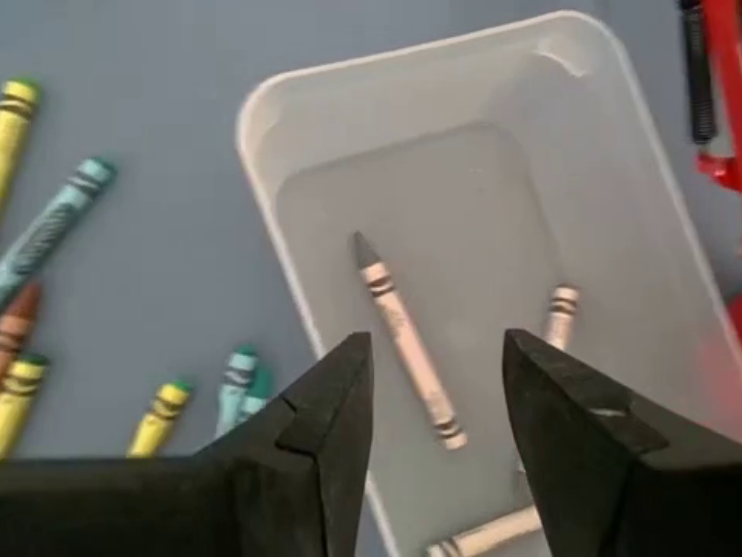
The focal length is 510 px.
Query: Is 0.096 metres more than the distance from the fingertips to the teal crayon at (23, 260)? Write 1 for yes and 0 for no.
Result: 0
